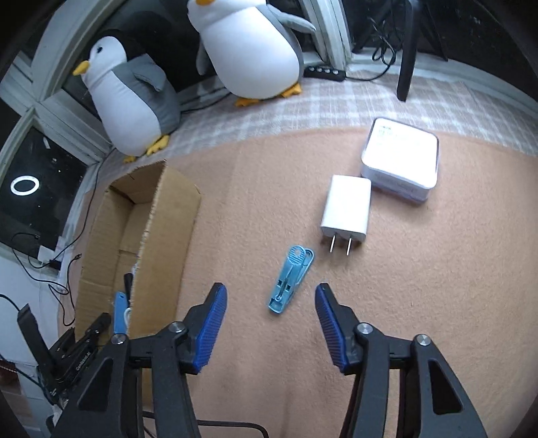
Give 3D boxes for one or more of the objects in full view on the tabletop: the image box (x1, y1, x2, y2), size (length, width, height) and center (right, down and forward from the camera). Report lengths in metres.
- white plastic box: [361, 118, 439, 202], [0.074, 0.068, 0.026], [0.120, -0.056, 0.156] m
- blue plastic clothespin: [268, 245, 314, 314], [0.057, 0.015, 0.028], [0.017, 0.045, 0.150] m

